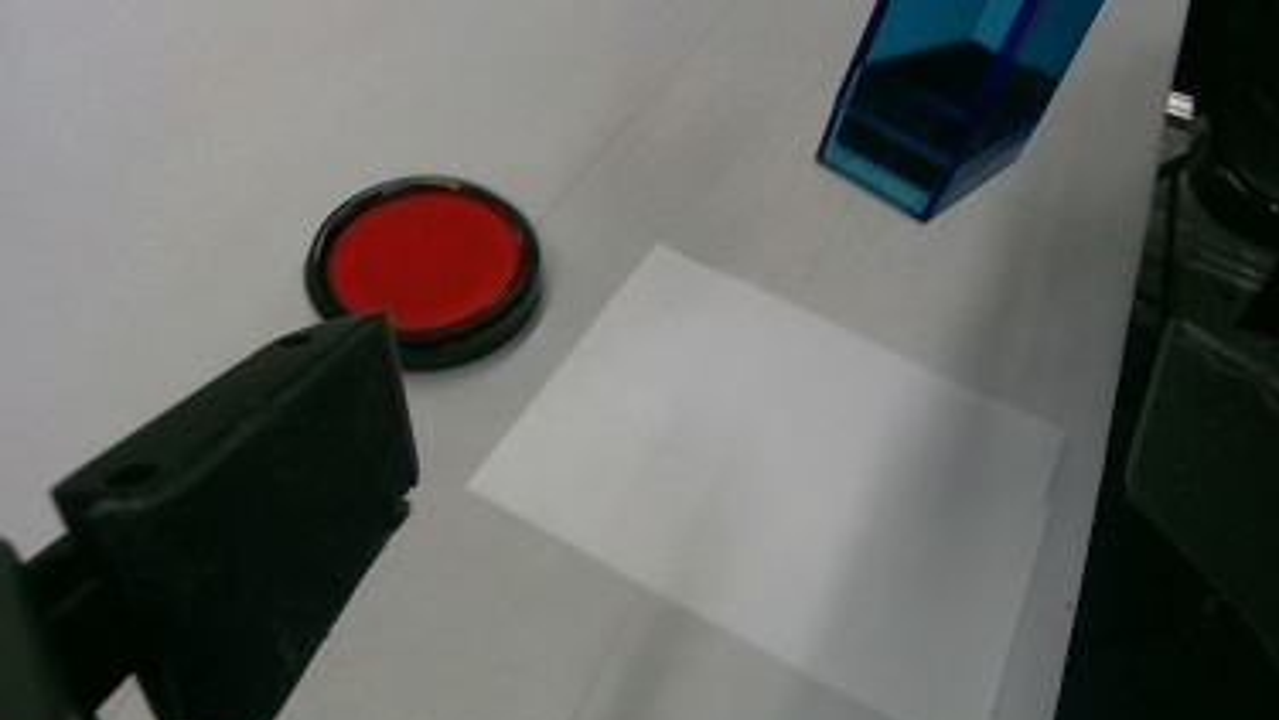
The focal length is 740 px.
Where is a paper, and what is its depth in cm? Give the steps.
Location: (799, 486)
Endpoints: (567, 360), (1023, 600)
Size in pixels = sqrt((1023 - 567)^2 + (600 - 360)^2) = 515 px
Actual size ≈ 14.8 cm
Depth = focal length * actual size / size in pixels = 740 * 14.8 / 515 = 21.3 cm
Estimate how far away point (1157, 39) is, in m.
0.362
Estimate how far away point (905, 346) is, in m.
0.244
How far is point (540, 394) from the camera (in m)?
0.220
